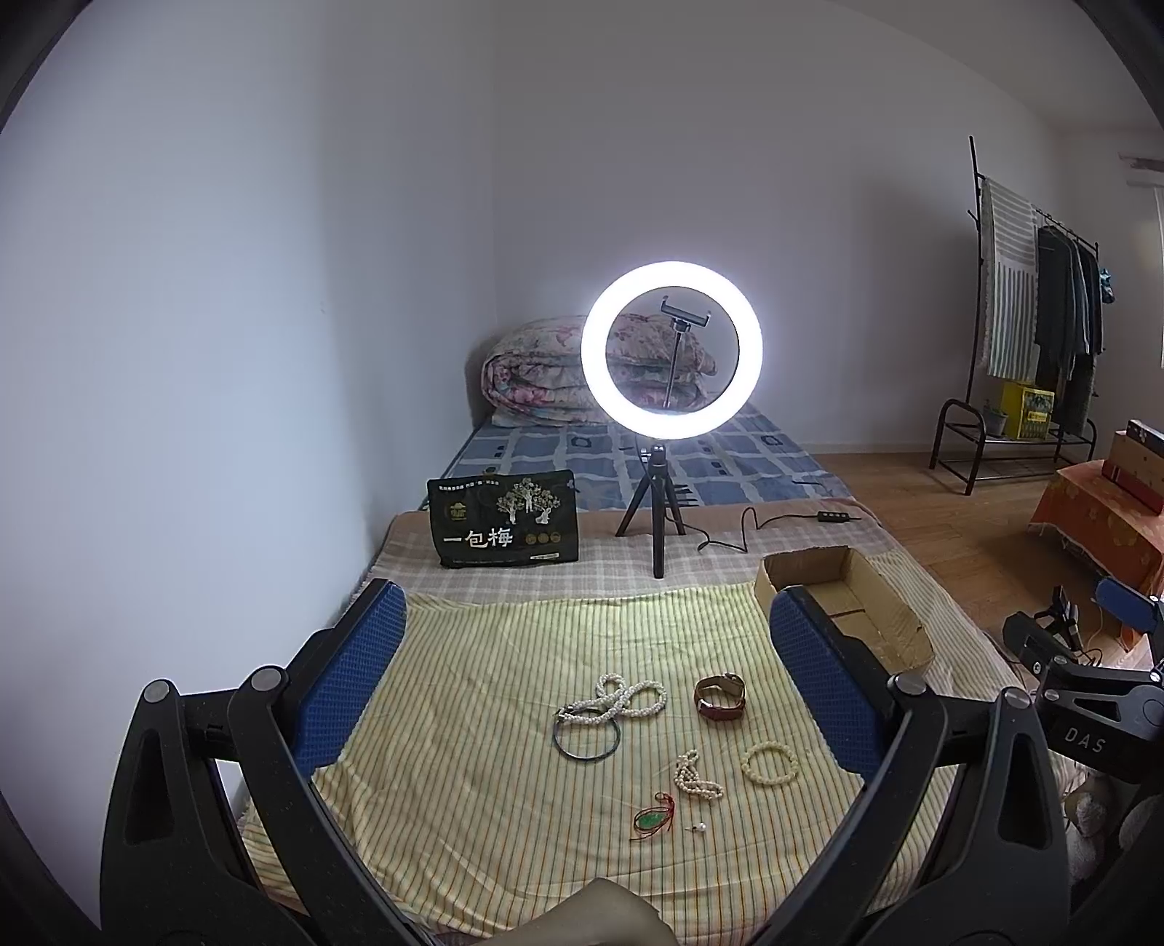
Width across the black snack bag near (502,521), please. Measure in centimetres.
15.0 centimetres.

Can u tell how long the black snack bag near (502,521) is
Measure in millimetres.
237 millimetres.

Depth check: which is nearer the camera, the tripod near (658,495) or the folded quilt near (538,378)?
The tripod.

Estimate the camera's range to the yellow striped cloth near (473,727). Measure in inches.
16.3 inches.

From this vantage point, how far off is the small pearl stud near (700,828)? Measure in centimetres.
29.6 centimetres.

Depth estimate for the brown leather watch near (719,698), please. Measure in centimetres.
44.7 centimetres.

